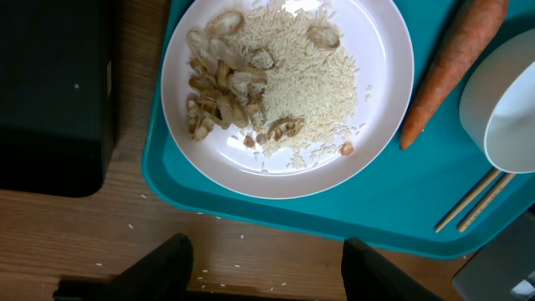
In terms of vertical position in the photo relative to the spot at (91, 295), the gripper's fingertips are further up.
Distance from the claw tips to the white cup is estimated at 21 centimetres.
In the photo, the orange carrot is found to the right of the gripper.
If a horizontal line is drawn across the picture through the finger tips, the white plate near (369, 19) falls above it.
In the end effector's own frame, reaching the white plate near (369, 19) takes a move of 7 centimetres right, 7 centimetres up and 14 centimetres forward.
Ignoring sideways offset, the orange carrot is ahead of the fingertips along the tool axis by 13 centimetres.
